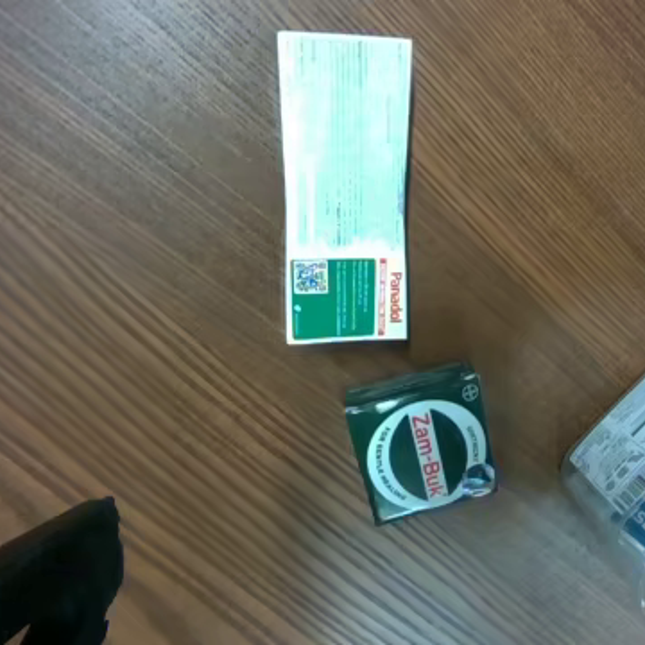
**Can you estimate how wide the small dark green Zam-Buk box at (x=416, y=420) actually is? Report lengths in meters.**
0.060 meters wide.

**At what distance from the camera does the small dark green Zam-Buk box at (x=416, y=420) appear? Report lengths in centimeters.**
About 25.8 centimeters from the camera.

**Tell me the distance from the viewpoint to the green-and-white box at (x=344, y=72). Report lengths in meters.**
Depth: 0.219 meters.

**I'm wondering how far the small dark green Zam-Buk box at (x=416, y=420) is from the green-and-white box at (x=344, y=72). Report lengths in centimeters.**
14.6 centimeters or so.

